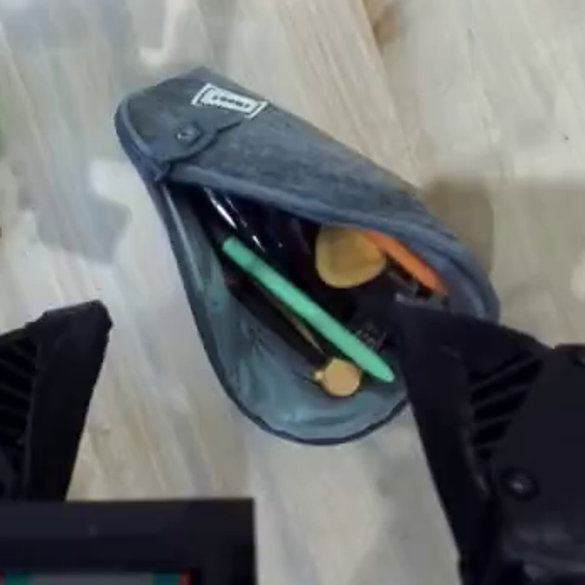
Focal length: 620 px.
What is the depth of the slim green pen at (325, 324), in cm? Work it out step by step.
True span ~ 11.4 cm
Endpoints: (224, 240), (392, 381)
Apparent span = sqrt((392 - 224)**2 + (381 - 240)**2) = 219 px
Depth = focal length * true span / apparent span = 620 * 11.4 / 219 = 32.3 cm
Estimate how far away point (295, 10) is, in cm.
35.7
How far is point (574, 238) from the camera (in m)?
0.326
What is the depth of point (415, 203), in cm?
27.7
